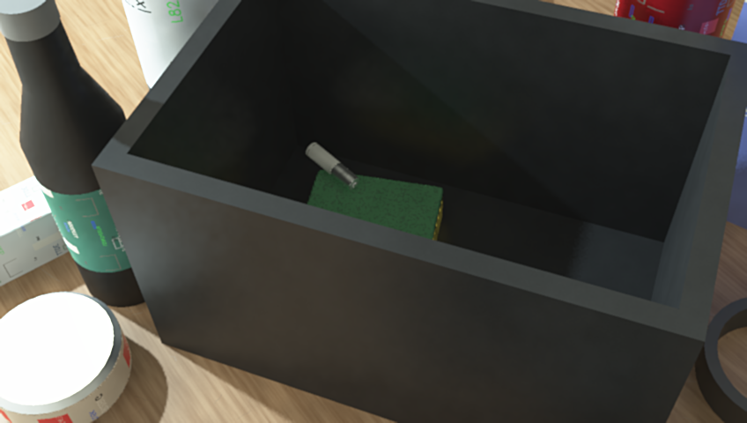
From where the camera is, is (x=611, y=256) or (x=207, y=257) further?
(x=611, y=256)

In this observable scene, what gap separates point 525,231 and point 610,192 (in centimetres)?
6.4

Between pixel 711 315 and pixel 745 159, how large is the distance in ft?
0.34

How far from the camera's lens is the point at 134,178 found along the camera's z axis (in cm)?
45.2

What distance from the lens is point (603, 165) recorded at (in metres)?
0.59

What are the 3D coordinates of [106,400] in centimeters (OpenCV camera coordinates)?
(-16.0, 11.3, 54.8)

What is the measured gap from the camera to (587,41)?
20.63 inches

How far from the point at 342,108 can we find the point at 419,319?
233 millimetres

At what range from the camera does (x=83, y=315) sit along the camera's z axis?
1.844 ft

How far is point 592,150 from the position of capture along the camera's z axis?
585mm

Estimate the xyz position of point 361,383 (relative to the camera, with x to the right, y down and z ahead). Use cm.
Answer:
(-0.7, 9.9, 52.7)

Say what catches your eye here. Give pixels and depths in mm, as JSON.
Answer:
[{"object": "bottle", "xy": [69, 144], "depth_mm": 494}, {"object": "battery", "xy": [332, 166], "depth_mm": 623}]

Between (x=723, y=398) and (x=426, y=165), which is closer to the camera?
(x=723, y=398)

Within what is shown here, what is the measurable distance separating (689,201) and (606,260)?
0.396 feet

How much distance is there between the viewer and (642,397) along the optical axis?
0.43m

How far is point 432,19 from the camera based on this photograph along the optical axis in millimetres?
553

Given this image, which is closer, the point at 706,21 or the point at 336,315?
the point at 336,315

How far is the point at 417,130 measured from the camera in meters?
0.63
